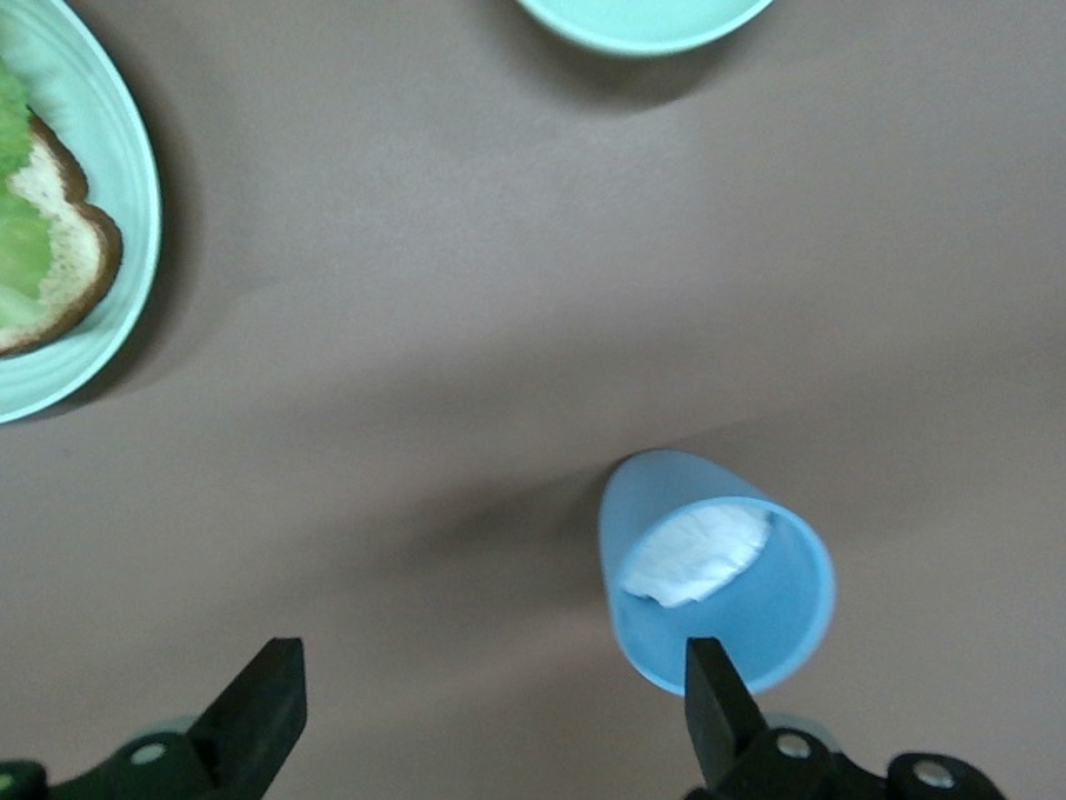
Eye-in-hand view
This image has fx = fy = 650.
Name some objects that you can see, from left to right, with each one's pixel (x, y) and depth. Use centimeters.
1. green lettuce: [25, 249]; 24.8 cm
2. light green plate: [74, 84]; 26.6 cm
3. bread slice: [87, 247]; 27.0 cm
4. crumpled white paper: [687, 559]; 28.4 cm
5. blue plastic cup: [775, 614]; 26.0 cm

